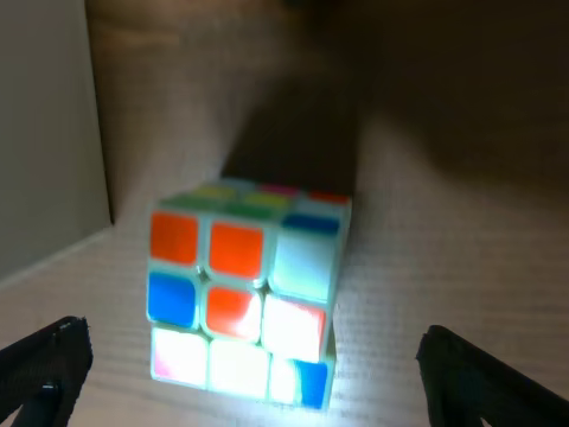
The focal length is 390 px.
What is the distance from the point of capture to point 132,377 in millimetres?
192

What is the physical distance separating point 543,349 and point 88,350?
0.533ft

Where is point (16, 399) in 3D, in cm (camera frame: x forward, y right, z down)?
(6.4, -4.8, 3.3)

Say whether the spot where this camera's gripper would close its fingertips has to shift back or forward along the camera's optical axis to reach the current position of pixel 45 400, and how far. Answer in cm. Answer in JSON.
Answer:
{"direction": "back", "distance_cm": 1.9}

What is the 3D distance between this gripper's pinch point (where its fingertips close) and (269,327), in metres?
0.015

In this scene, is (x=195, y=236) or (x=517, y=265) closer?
(x=195, y=236)

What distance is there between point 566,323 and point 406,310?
56 millimetres

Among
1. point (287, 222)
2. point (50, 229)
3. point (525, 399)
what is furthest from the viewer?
point (50, 229)

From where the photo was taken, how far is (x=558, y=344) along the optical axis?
0.155m

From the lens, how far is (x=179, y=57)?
0.151 meters

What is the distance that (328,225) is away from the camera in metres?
0.106

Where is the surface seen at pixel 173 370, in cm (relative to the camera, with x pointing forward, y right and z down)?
(11.6, -3.4, 4.8)

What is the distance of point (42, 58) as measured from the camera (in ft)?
0.424

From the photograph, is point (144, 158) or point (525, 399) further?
point (144, 158)

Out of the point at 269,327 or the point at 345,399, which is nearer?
the point at 269,327

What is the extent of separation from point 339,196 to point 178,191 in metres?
0.068

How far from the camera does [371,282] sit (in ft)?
0.526

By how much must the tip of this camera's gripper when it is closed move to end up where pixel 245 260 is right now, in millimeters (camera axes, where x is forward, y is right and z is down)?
(11, -2, -22)

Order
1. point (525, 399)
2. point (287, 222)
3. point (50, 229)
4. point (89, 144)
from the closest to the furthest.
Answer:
point (525, 399) < point (287, 222) < point (50, 229) < point (89, 144)

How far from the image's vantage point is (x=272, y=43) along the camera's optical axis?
0.145 m

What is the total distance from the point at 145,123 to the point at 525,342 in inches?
6.93

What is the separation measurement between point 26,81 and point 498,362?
0.509 ft

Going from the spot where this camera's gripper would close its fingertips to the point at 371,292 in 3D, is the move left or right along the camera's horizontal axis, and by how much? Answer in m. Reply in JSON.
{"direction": "right", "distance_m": 0.044}

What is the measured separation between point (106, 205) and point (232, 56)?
0.284ft

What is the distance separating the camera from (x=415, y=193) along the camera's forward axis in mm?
150

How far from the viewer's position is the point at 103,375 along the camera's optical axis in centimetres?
19.4

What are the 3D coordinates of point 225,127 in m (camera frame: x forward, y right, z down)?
(0.155, -0.024, -0.035)
